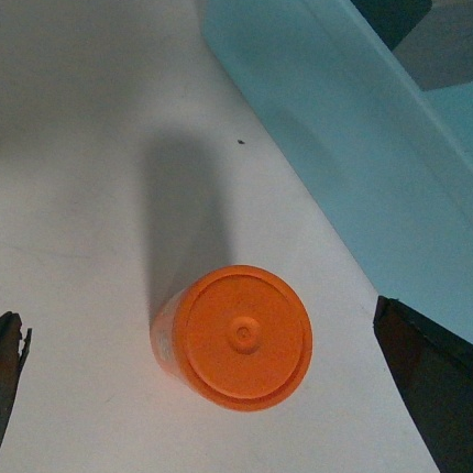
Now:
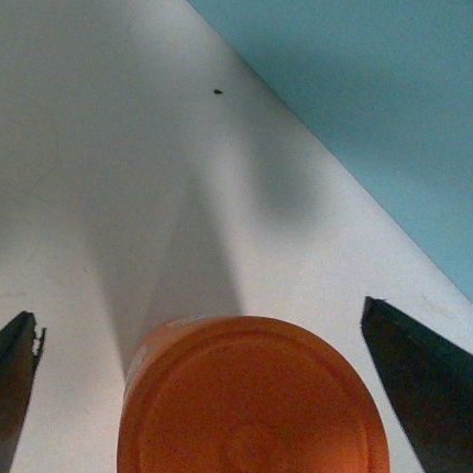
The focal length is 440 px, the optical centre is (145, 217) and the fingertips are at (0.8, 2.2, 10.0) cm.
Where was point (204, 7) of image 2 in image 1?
[241, 83]
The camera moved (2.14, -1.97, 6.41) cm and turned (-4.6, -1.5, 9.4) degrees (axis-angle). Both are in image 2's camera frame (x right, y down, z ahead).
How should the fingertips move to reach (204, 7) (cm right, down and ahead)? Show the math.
Match in image 1: (241, 83)
Lens distortion: small
With the camera's turn undone = (241, 83) rotated by (4.6, 1.5, -9.4) degrees = (229, 27)
Shift in x = 229 - 204 = 25 px
Pixels from centre = 229 - 145 = 84 px
Depth = (focal length · move right - pixels from centre · move ahead) / shift = (440 · 2.14 - 84 · 6.41) / 25 = (941.6 - 538.44) / 25 = 403.16 / 25 = 16.1 cm
Right of the camera = (x - centre x) · depth / focal length = (204 - 145) · 16.1 / 440 = 2.2 cm
Down from the camera = (y - centre y) · depth / focal length = (7 - 217) · 16.1 / 440 = -7.7 cm
Offset = (right, down, depth) - fingertips = (2.2, -7.7, 16.1) - (0.8, 2.2, 10.0) = (1.4, -9.9, 6.1) cm
If I closed now, would that point be between the fingertips? no
